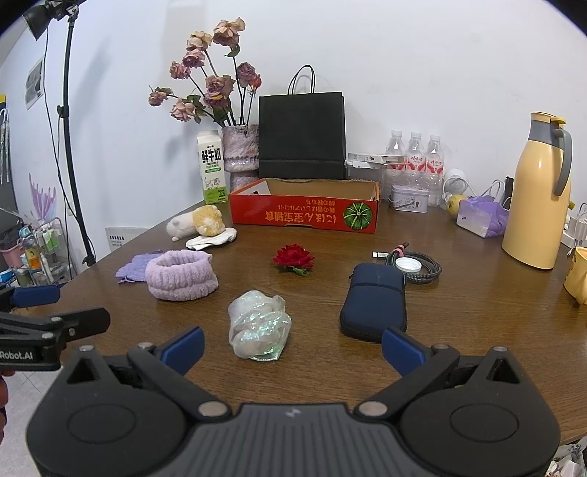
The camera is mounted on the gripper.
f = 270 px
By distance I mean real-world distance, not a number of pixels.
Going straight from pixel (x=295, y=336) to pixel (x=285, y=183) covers 23 inches.
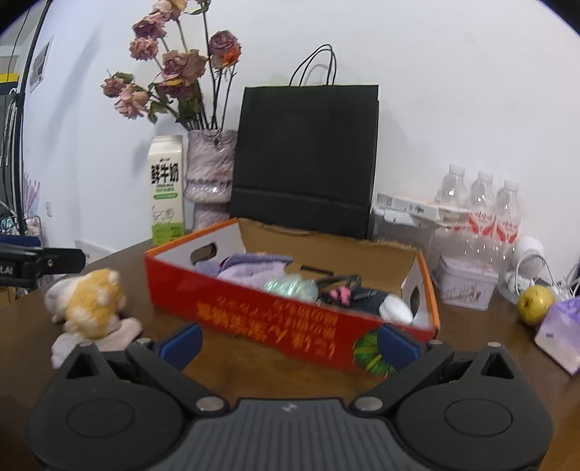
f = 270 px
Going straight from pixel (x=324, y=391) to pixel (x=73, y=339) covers 10 inches.
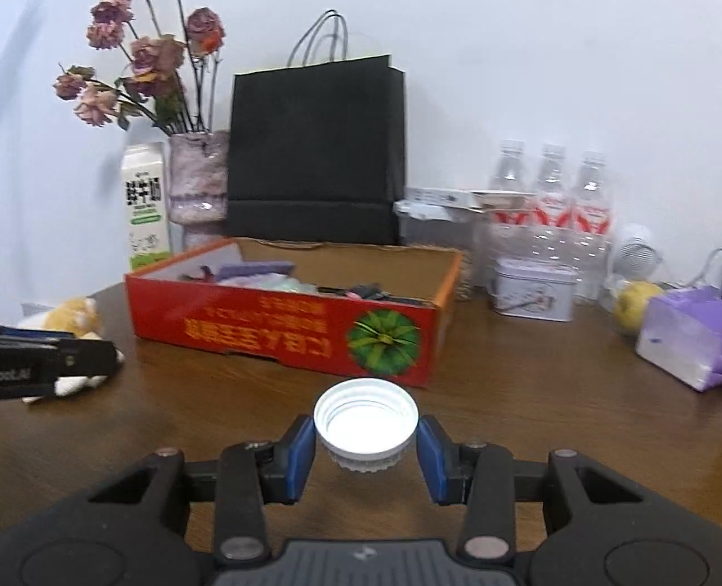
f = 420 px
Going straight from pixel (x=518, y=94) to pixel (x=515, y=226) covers 8 inches.
